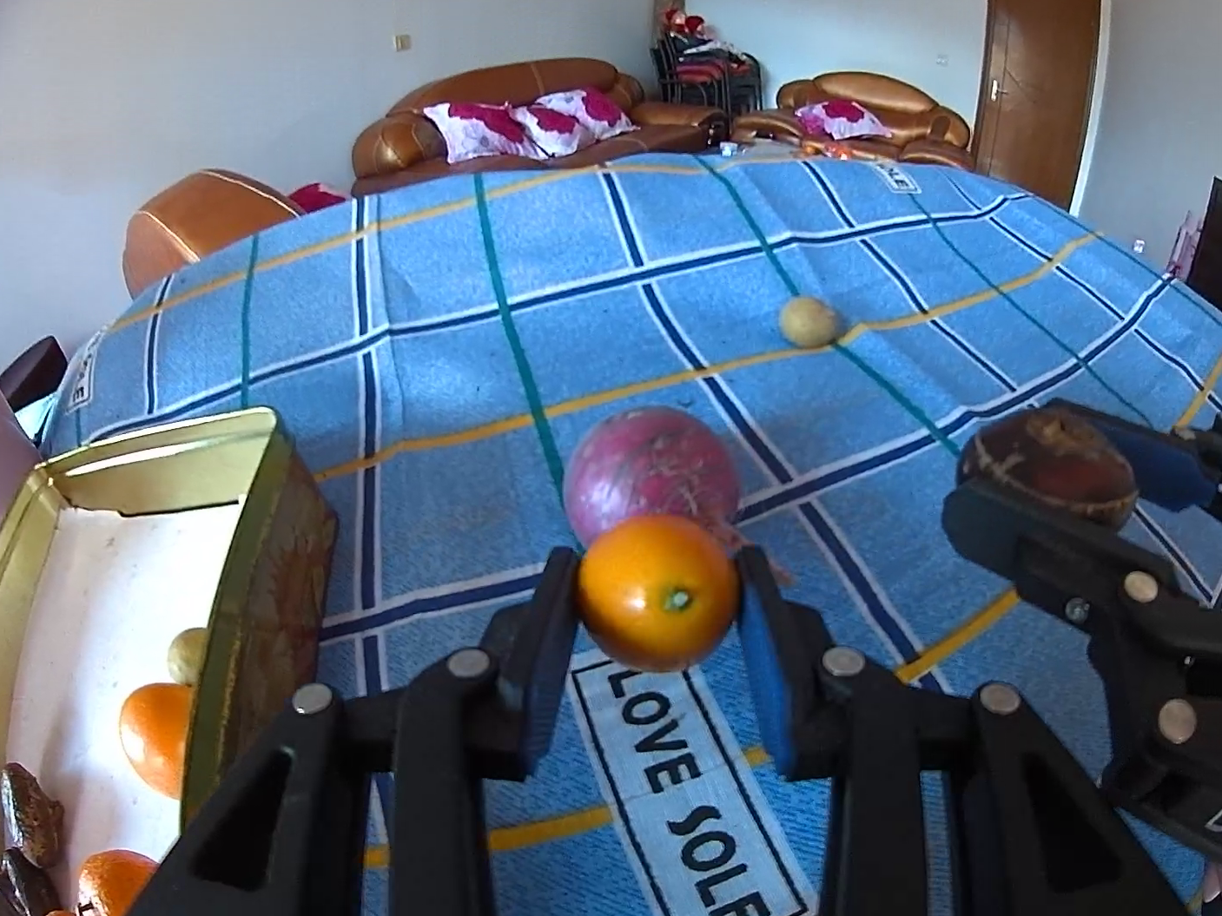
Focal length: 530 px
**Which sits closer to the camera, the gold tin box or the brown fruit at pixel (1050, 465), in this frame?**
the brown fruit

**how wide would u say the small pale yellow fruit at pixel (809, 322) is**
3.1 cm

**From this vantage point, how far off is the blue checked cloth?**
23.1 cm

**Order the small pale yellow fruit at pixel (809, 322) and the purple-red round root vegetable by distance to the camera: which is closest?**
the purple-red round root vegetable

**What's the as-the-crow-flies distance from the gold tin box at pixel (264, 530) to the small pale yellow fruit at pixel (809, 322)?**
24.8 cm

